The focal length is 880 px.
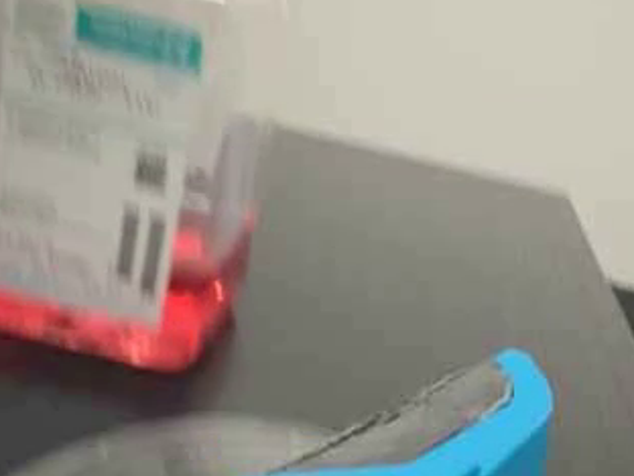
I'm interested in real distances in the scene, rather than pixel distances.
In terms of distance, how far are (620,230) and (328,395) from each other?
92.3cm

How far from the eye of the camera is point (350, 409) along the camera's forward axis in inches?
11.84

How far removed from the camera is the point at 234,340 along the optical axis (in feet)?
1.10

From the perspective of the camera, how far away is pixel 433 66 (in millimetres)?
1113

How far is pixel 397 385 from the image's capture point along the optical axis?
0.33 meters

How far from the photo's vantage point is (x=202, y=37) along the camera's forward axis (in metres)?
0.27

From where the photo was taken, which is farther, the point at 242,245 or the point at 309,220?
the point at 309,220

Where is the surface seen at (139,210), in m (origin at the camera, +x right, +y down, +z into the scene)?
(-0.055, -0.008, 0.283)

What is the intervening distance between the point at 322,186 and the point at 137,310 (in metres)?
0.32

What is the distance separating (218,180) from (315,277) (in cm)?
14.7

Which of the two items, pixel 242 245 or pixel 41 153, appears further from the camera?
pixel 242 245

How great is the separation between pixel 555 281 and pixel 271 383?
0.24 meters

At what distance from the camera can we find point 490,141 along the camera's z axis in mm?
1126

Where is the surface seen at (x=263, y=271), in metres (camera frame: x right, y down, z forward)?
(-0.025, 0.016, 0.416)

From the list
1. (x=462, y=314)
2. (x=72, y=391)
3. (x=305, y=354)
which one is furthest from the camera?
(x=462, y=314)

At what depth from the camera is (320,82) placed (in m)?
1.15

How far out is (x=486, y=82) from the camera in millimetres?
1107

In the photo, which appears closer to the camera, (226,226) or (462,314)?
(226,226)

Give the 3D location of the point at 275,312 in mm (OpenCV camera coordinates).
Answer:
(-17, 31, 373)

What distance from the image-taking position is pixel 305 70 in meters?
1.15

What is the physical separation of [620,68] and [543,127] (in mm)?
118

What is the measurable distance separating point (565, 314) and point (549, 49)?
71.5 centimetres

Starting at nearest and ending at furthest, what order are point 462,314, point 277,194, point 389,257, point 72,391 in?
1. point 72,391
2. point 462,314
3. point 389,257
4. point 277,194
